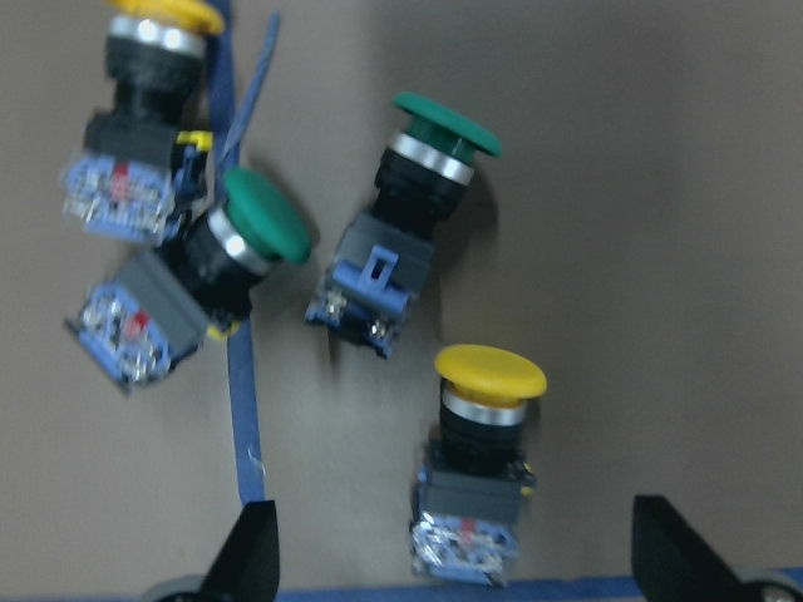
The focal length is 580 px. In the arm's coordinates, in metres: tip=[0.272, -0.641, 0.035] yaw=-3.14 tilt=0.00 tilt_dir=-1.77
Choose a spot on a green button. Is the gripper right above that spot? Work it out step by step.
Green button: pixel (264, 216)
Where the gripper would land: (442, 464)
Error right in the picture ≈ -0.054 m
Error up in the picture ≈ 0.082 m
Picture right, in the arm's axes = (cos(yaw), sin(yaw)) = (cos(-3.14), sin(-3.14)) = (-1.000, -0.002)
Picture up, in the arm's axes = (-sin(yaw), cos(yaw)) = (0.002, -1.000)
Move = error right × picture right + error up × picture up = -0.054 × (-1.000, -0.002) + 0.082 × (0.002, -1.000) = (0.054, -0.082) m
Target = tip + move = (0.272, -0.641) + (0.054, -0.082) = (0.326, -0.723) m
Distance to move = √(0.054² + (-0.082)²) = 0.098 m
Lined up (within 0.02 m)? 0.098 ≥ 0.02, so no
